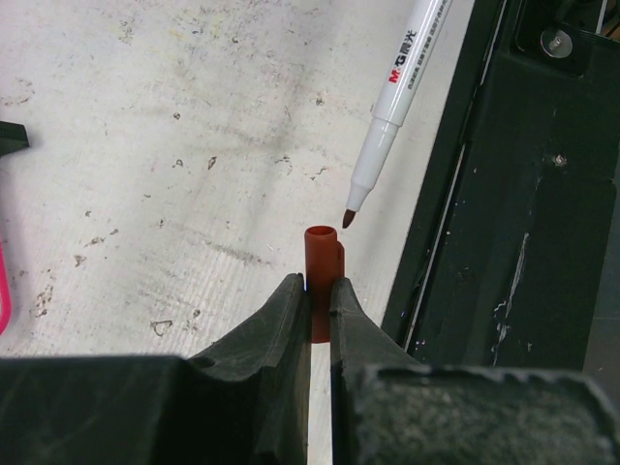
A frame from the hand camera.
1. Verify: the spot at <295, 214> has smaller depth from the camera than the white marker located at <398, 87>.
No.
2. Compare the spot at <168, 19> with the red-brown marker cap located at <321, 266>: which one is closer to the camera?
The red-brown marker cap located at <321, 266>.
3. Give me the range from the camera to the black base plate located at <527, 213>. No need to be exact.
33 cm.
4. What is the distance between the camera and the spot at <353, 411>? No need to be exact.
3 cm.
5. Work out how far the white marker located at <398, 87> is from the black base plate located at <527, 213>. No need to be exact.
26 cm.
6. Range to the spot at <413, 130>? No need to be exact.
33 cm.
